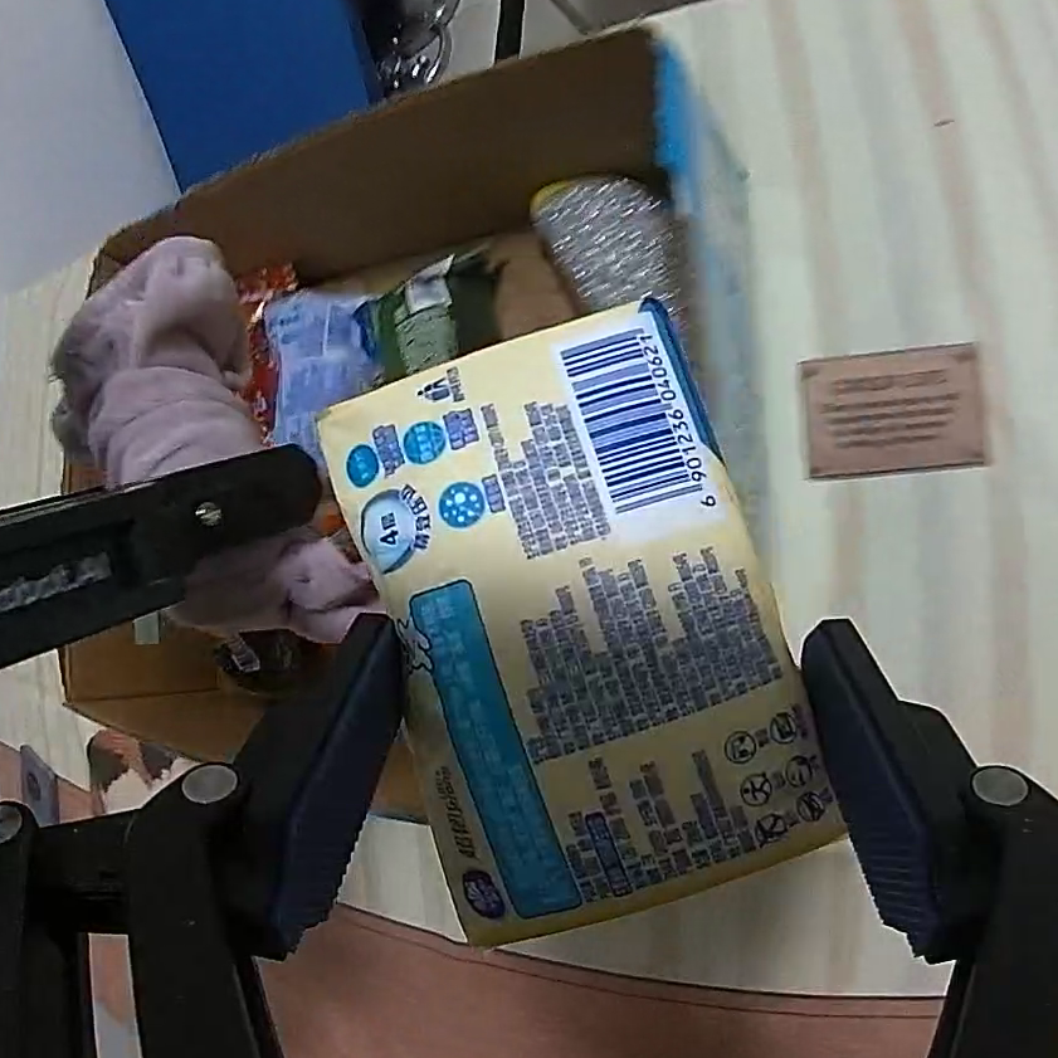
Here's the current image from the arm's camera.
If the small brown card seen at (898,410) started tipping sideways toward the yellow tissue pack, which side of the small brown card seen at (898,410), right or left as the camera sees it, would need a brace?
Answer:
Left.
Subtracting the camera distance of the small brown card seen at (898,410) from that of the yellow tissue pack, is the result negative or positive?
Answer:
Negative.
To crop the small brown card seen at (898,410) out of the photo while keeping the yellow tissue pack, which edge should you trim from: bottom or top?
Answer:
Top.
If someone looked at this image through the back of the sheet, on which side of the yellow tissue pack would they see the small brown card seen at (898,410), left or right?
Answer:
Left.
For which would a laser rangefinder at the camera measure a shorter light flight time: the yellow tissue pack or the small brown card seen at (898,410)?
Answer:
The yellow tissue pack.
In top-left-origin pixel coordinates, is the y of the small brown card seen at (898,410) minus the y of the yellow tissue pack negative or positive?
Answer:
Negative.
